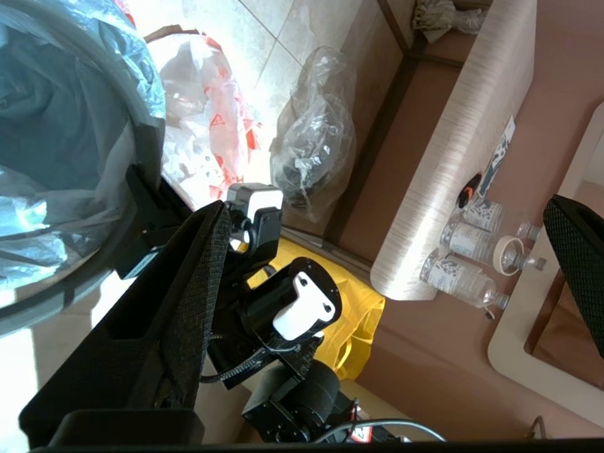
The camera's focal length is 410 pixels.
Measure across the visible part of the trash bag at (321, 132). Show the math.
Actual size ≈ 36.3 cm
Opposite edges: (291, 207), (350, 64)
Size in pixels = √((350 − 291)² + (207 − 64)²) = 155 px
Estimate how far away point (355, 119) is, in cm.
113.7
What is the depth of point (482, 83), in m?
0.765
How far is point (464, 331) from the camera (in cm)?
105.0
